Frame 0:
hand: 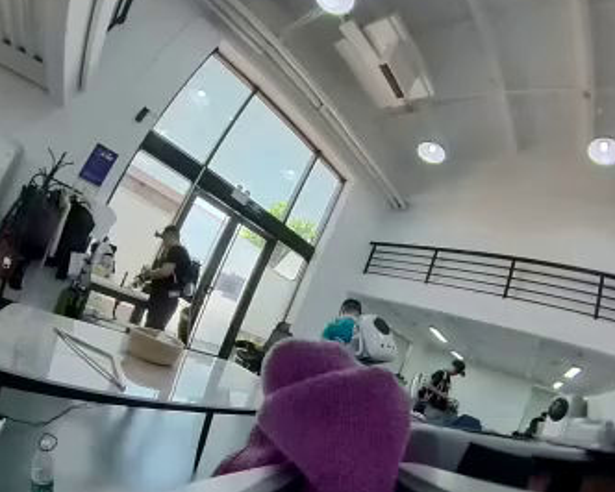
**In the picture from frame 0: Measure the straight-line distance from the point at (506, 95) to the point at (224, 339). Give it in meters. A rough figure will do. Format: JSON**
{"result_m": 6.6}

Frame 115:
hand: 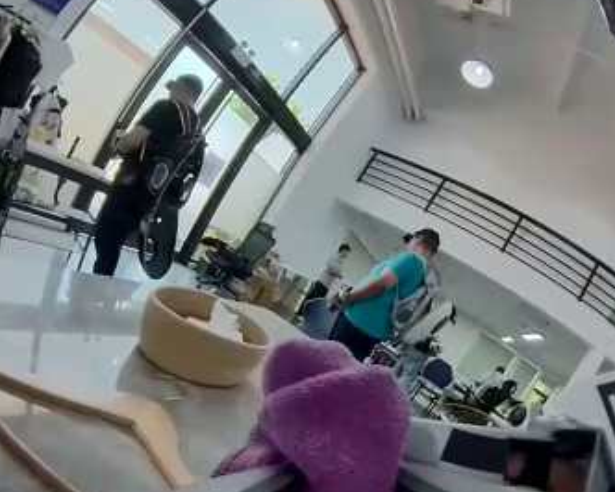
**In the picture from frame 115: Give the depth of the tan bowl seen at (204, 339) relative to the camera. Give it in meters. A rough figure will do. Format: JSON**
{"result_m": 0.4}

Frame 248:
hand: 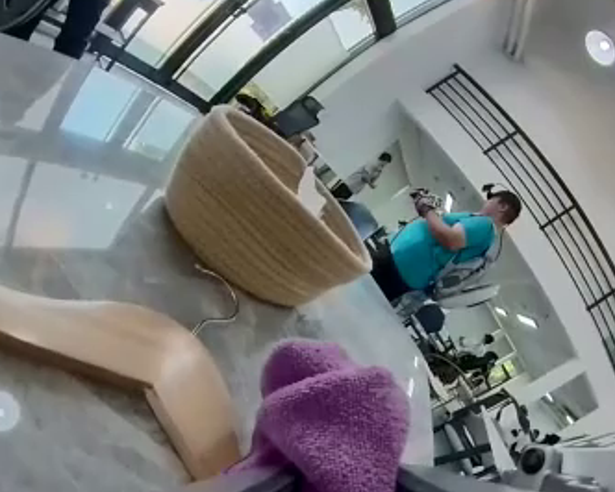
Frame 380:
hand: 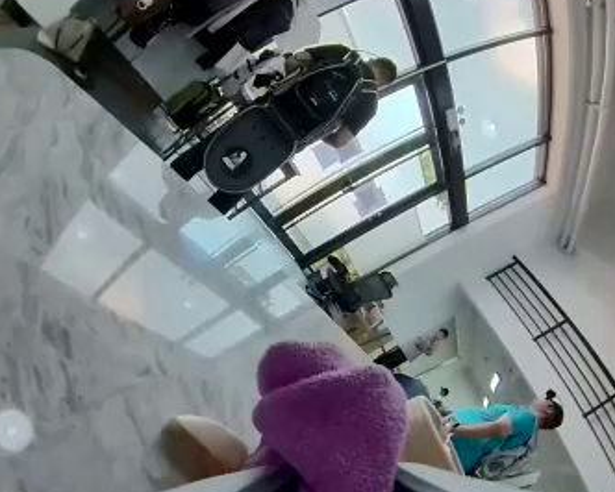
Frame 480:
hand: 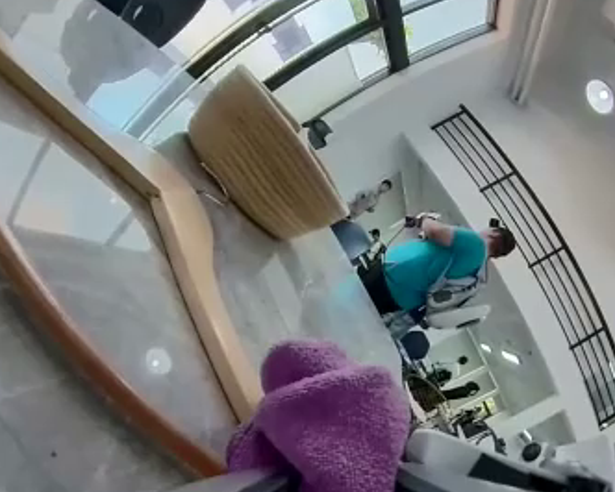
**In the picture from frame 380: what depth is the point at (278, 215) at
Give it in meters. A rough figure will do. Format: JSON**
{"result_m": 3.7}

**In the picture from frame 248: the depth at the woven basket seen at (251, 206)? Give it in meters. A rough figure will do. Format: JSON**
{"result_m": 0.2}

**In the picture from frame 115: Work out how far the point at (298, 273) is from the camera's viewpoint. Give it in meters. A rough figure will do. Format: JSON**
{"result_m": 5.6}

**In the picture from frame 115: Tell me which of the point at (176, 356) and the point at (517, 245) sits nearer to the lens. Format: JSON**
{"result": "point at (176, 356)"}

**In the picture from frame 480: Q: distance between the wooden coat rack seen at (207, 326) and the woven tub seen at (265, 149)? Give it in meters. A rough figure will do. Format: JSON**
{"result_m": 0.2}

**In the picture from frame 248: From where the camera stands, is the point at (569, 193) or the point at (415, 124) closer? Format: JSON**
{"result": "point at (569, 193)"}

